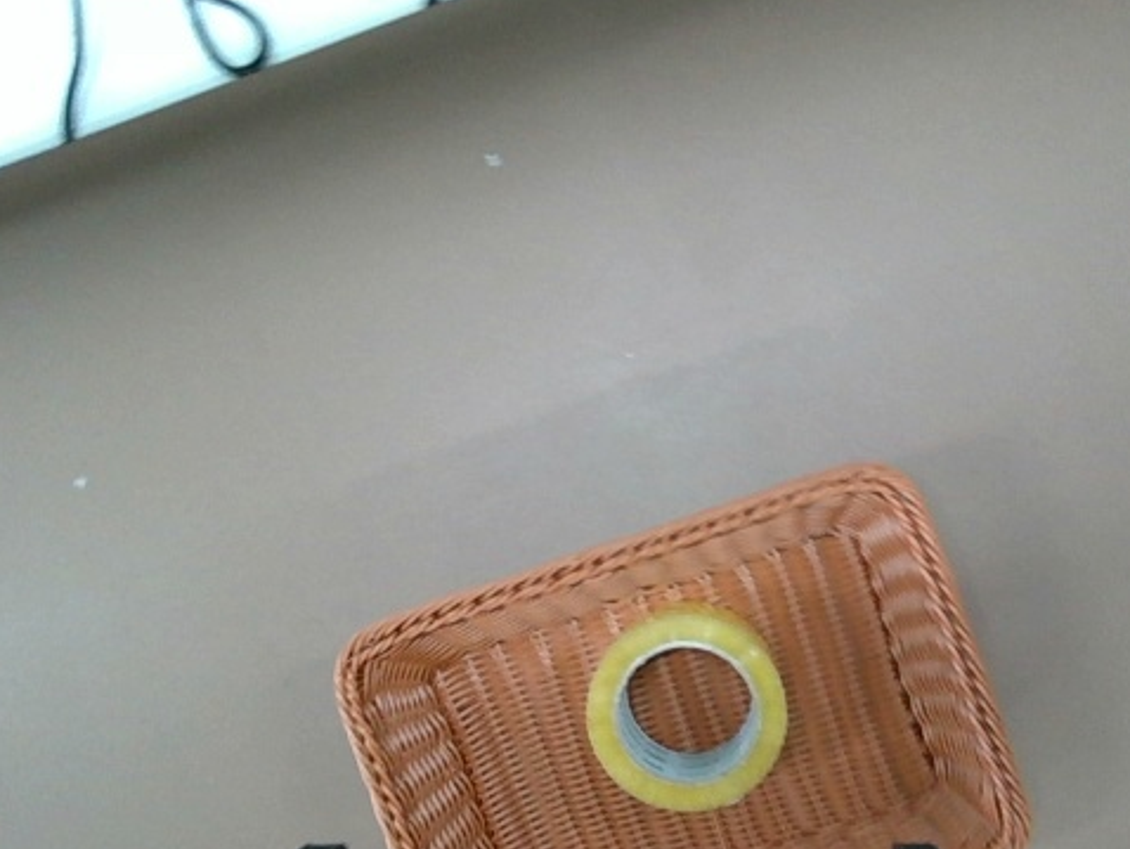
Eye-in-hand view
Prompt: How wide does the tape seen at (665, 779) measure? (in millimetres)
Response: 112 millimetres

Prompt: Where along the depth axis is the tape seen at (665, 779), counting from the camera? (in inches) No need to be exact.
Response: 20 inches

